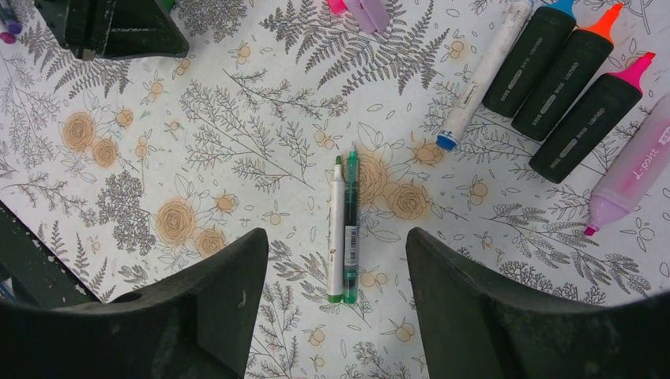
How much is the distance from the white pen @ x=482, y=79 to the pink highlighter @ x=632, y=170, in metres? A rough figure will do.
=> 0.11
Can you tell how far the white pen @ x=482, y=79 is from the camera, in metres? A rough figure will do.
=> 0.24
What's the distance from my viewpoint to the pink highlighter @ x=632, y=170, in metres? A rough figure will do.
=> 0.21
How far does the camera sit from the spot at x=301, y=219, in metres? A rough figure will do.
=> 0.28
